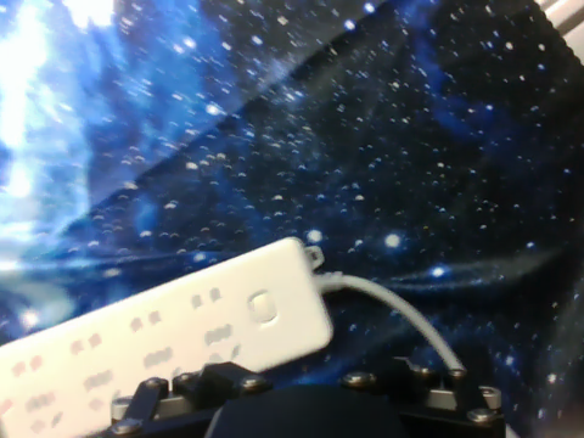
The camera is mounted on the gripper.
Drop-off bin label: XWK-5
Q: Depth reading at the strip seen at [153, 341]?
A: It's roughly 36.1 cm from the lens.
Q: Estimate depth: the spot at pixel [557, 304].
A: About 36.1 cm from the camera.
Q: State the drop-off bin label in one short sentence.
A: The drop-off bin label is XWK-5.
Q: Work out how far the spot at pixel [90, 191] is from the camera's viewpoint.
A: Looks like 39.6 cm.
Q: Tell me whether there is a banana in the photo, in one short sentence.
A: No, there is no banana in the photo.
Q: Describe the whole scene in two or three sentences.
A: A white power strip with a cable coming from one end lies on a dark blue and black cloth printed with a starry space pattern. Bright light washes out the left side of the cloth. Black gripper parts with metal screws are visible along the bottom edge.
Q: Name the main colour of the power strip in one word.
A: White
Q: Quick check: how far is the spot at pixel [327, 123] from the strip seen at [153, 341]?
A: ~18.6 cm
